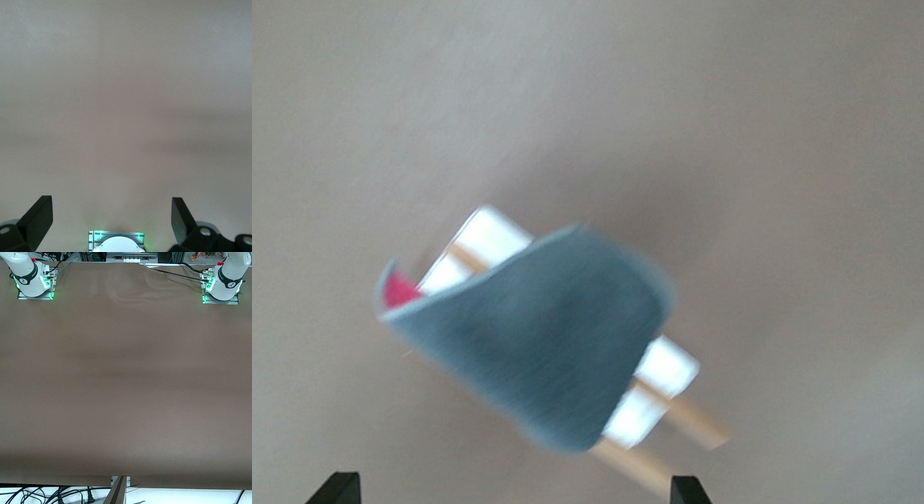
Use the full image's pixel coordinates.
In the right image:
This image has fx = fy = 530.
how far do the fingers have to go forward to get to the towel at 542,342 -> Roughly 13.7 cm.
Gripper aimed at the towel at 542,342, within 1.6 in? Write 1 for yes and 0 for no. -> 1
